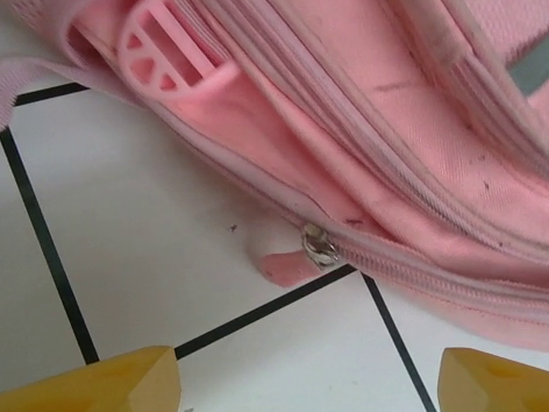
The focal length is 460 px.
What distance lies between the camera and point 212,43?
0.424 ft

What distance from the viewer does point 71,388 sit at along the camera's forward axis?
0.075 m

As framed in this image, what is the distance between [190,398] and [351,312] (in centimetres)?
6.4

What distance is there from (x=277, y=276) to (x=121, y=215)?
0.058 metres

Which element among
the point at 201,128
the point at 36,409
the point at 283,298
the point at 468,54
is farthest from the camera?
the point at 283,298

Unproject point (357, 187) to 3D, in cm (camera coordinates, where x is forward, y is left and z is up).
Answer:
(13.4, -2.4, 0.5)

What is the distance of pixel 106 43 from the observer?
0.440 feet

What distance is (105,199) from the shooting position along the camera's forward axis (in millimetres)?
159

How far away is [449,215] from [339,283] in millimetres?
57

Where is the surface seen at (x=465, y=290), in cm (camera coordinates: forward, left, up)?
(14.1, -6.0, -2.6)

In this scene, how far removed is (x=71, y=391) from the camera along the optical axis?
0.075 meters

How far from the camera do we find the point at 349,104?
123mm

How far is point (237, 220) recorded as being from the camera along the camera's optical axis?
0.170m

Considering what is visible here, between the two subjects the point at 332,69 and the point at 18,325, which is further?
the point at 18,325

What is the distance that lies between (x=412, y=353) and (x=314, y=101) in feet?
0.351

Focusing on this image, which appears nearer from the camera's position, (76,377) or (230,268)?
(76,377)

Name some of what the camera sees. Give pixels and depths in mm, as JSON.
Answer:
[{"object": "round pink plastic buckle", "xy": [165, 42], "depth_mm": 131}]

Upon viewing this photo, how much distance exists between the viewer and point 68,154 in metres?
0.160
